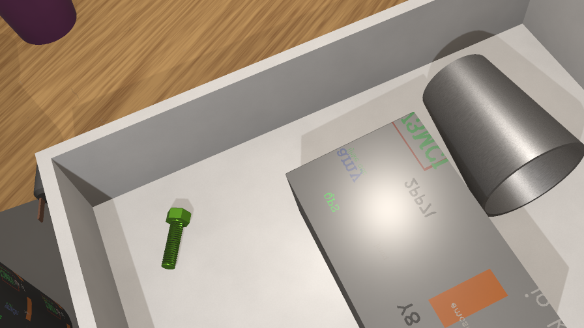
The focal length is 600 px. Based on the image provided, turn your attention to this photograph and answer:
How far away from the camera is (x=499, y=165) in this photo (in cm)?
37.0

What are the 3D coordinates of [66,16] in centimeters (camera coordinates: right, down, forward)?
(-20.7, -13.6, 55.5)

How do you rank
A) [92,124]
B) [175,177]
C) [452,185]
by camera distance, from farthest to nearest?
[92,124]
[175,177]
[452,185]

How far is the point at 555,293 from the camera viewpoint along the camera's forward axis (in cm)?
39.2

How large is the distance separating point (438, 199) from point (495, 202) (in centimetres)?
7.8

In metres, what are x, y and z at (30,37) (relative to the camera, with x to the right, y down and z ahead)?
(-0.239, -0.116, 0.552)

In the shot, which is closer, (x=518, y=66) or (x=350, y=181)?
(x=350, y=181)

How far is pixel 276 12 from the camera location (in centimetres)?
55.3

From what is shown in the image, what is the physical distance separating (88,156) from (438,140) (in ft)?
0.84

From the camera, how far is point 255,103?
444 millimetres

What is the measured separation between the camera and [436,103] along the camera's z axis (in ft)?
1.37

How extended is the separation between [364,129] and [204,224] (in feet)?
0.47

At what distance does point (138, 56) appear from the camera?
1.778 feet

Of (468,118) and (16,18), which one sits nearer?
(468,118)

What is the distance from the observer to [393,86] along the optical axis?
490 mm

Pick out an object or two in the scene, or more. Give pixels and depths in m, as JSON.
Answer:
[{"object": "bolt", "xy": [175, 235], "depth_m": 0.428}, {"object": "cup", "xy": [498, 135], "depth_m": 0.376}]

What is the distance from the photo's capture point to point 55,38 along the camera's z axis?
56.0 cm

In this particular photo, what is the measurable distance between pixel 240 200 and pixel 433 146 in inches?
5.92
